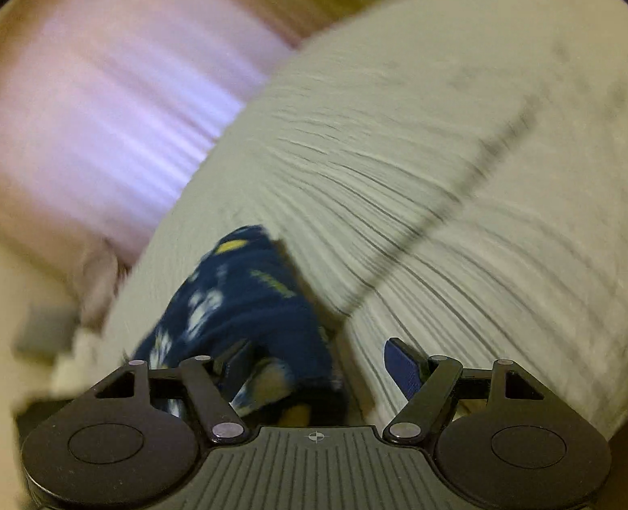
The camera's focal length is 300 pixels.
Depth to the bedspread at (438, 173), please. The depth is 22.3 cm.
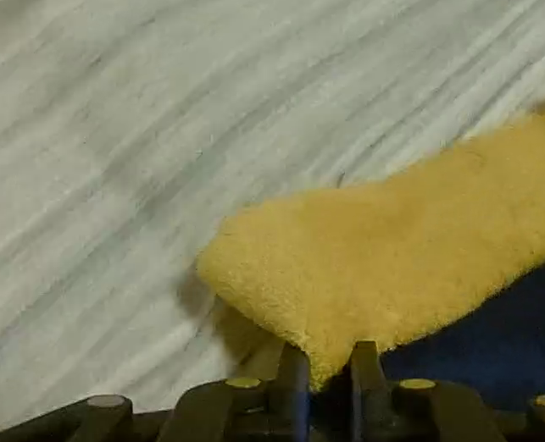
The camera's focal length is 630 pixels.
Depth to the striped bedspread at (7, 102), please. The depth is 22.1 cm.
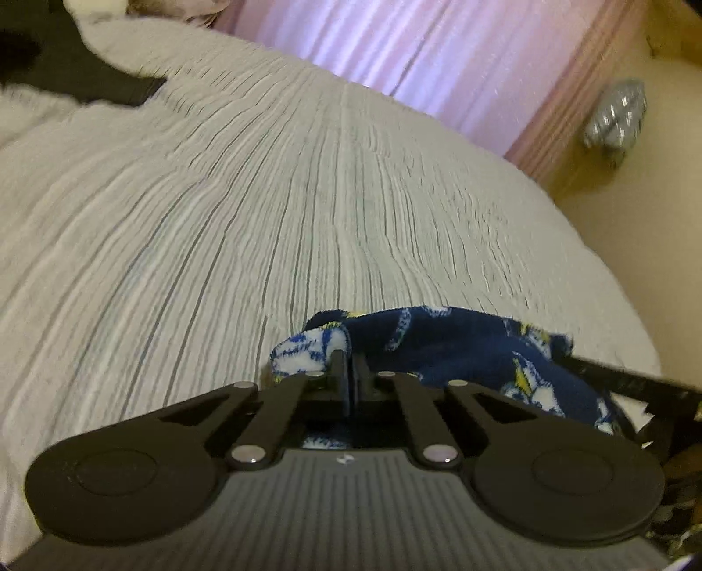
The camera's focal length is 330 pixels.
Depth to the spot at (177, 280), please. The depth is 17.4 cm.
